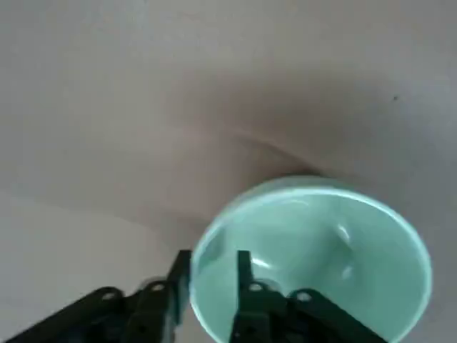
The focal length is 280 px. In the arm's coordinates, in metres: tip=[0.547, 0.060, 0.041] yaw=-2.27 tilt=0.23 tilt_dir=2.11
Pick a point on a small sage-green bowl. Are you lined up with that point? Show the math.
Small sage-green bowl: at (328, 246)
Going straight down, the gripper lands at: (217, 254)
Error right in the image ~ 0.069 m
Error up in the image ~ -0.004 m
Image right, in the arm's axes = (cos(yaw), sin(yaw)) = (cos(-2.27), sin(-2.27)) = (-0.644, -0.765)
Image up, in the arm's axes = (-sin(yaw), cos(yaw)) = (0.765, -0.644)
Move = error right * image right + error up * image up = 0.069 * (-0.644, -0.765) + (-0.004) * (0.765, -0.644) = (-0.047, -0.050) m
Target = tip + move = (0.547, 0.060) + (-0.047, -0.050) = (0.500, 0.010) m
Length of the move = sqrt((-0.047)**2 + (-0.050)**2) = 0.069 m
Lined up (within 0.02 m)? 0.069 >= 0.02, so no
